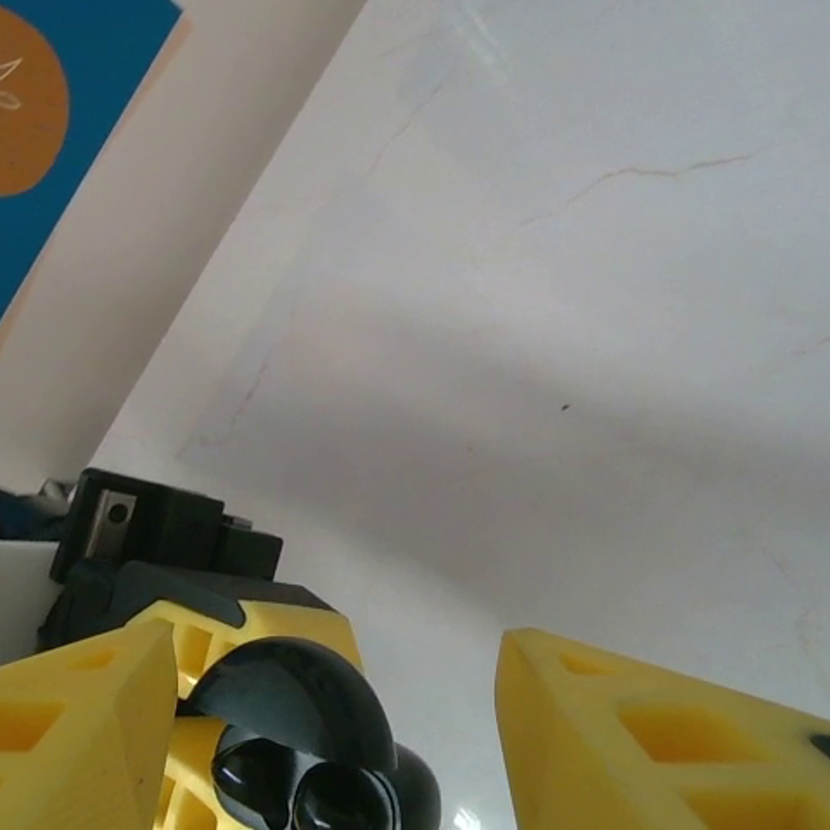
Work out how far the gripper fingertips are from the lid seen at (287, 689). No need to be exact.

Approximately 3 centimetres

